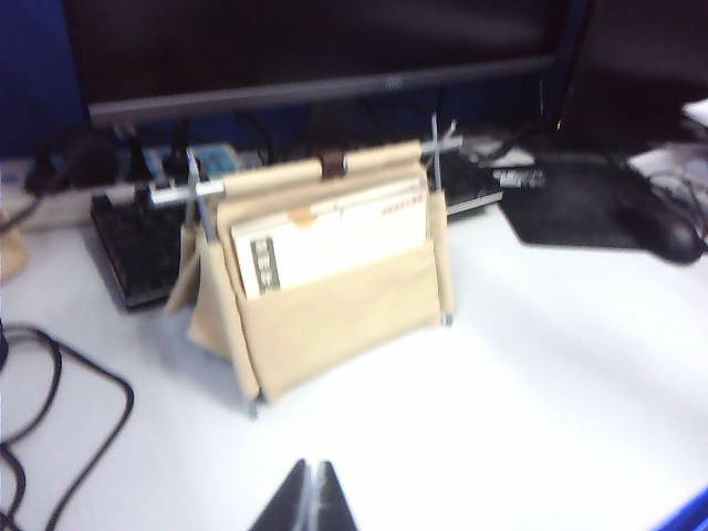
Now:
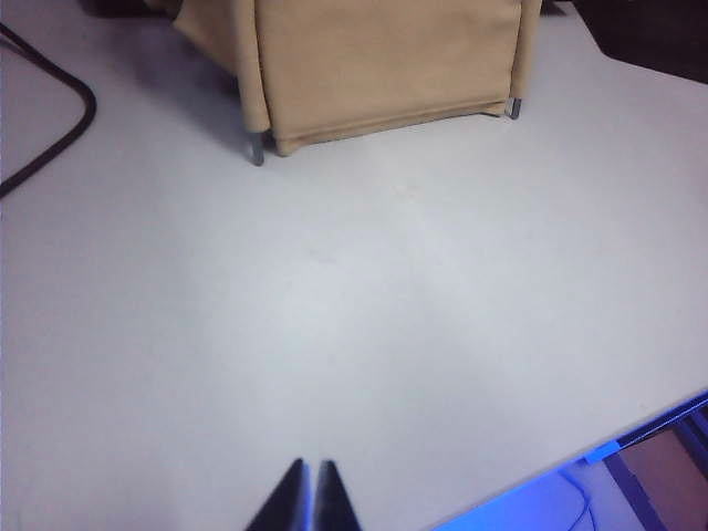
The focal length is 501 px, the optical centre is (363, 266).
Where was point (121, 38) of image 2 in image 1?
[147, 328]
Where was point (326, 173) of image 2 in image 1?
[306, 413]
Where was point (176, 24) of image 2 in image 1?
[187, 335]
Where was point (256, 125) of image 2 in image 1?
[248, 394]
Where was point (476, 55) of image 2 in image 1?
[407, 296]
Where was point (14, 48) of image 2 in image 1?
[71, 356]
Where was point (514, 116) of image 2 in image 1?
[450, 325]
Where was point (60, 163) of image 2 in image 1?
[112, 452]
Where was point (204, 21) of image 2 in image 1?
[207, 329]
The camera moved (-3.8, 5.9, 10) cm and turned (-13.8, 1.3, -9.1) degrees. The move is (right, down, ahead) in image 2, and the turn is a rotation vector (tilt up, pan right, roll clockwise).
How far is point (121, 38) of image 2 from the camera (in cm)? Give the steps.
In image 1: (147, 328)
Lens distortion: small
Without the rotation = (147, 328) rotated by (13.8, -1.3, 9.1) degrees = (134, 171)
Shift in y = 171 - 38 = 133 px
Pixels from centre = 171 - 266 = -95 px
Depth = (focal length × move down - pixels from centre × move ahead) / shift = (501 × 5.9 - (-95) × 10) / 133 = (2955.9 - (-950)) / 133 = 3905.9 / 133 = 29.4 cm
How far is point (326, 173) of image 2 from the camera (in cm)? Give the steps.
In image 1: (306, 413)
Lens distortion: small
Without the rotation = (306, 413) rotated by (13.8, -1.3, 9.1) degrees = (284, 278)
Shift in y = 278 - 173 = 105 px
Pixels from centre = 278 - 266 = 12 px
Depth = (focal length × move down - pixels from centre × move ahead) / shift = (501 × 5.9 - 12 × 10) / 105 = (2955.9 - 120) / 105 = 2835.9 / 105 = 27.0 cm
